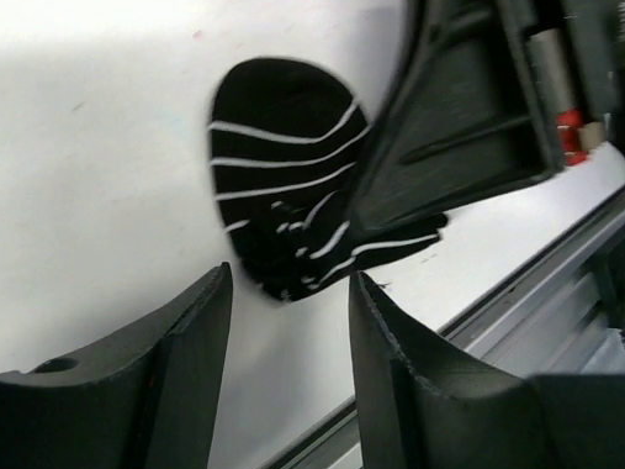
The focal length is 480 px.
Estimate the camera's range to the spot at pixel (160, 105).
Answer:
0.170 m.
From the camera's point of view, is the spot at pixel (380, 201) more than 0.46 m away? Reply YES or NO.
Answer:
NO.
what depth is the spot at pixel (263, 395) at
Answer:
0.180 m.
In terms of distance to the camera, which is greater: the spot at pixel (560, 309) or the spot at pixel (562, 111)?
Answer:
The spot at pixel (560, 309).
